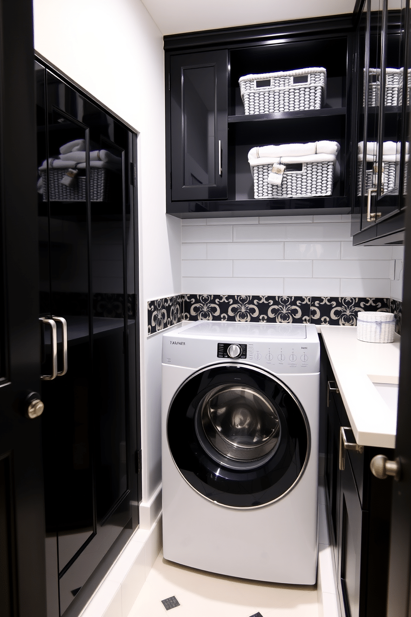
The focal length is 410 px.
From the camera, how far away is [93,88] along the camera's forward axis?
53.6 inches

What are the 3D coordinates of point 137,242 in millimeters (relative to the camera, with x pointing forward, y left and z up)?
(1807, 298, 289)

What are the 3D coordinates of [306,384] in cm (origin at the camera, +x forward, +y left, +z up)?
(158, -39, -29)

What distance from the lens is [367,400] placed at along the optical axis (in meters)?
1.02

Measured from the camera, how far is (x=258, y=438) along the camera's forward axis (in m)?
1.72

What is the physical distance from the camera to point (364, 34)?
5.26ft

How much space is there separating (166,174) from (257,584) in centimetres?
194

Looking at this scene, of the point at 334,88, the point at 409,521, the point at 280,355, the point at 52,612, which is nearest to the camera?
the point at 409,521

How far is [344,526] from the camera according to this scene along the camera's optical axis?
126 centimetres

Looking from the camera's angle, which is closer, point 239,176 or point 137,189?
point 137,189

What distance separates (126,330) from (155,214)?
0.62 meters

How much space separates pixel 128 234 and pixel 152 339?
52cm

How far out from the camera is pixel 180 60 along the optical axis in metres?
2.05

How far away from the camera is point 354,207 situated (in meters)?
1.83

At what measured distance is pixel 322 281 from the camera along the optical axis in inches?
90.1

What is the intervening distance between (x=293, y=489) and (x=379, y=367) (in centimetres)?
62

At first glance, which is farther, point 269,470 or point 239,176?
point 239,176

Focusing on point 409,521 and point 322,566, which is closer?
point 409,521

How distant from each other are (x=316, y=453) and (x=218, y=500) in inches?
17.8

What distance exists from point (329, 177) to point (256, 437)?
1.23 metres

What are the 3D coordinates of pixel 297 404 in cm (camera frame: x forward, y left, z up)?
(158, -36, -37)

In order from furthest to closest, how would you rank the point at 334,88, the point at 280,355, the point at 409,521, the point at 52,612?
the point at 334,88 > the point at 280,355 > the point at 52,612 > the point at 409,521

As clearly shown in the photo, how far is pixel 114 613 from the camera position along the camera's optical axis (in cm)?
146
